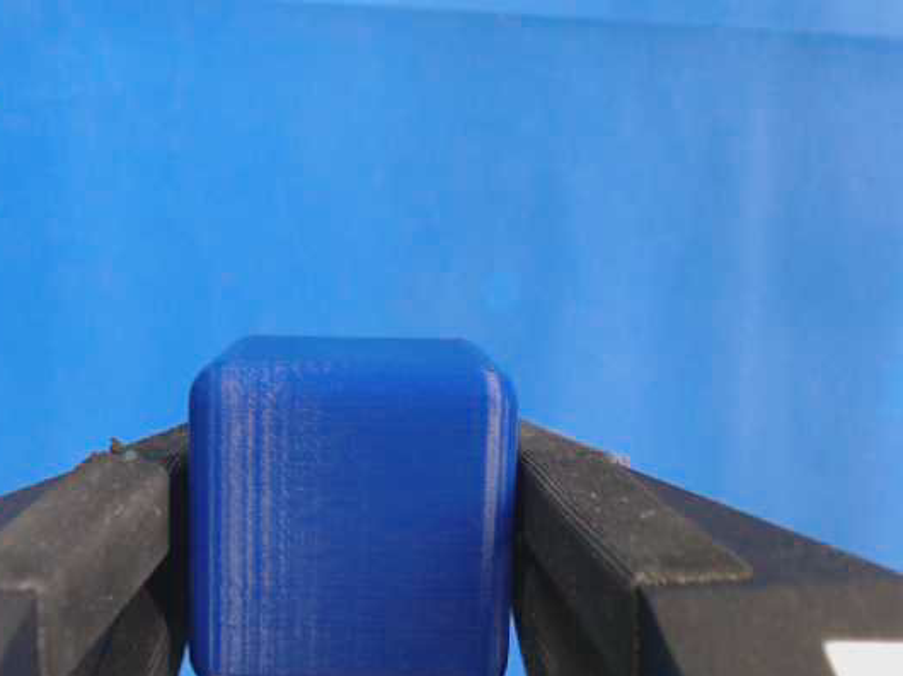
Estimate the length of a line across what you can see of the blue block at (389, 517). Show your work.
True size ~ 3.9 cm
Edges: (187, 514), (514, 520)
Size in the image = sqrt((514 - 187)**2 + (520 - 514)**2) = 327 px
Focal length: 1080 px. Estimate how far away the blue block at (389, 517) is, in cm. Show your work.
Depth = focal length * true size / size in the image = 1080 * 3.9 / 327 = 12.9 cm
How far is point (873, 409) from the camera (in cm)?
36.6
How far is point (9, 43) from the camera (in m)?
0.343
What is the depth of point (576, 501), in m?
0.118
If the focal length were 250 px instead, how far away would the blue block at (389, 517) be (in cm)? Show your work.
Depth = focal length * true size / size in the image = 250 * 3.9 / 327 = 3.0 cm
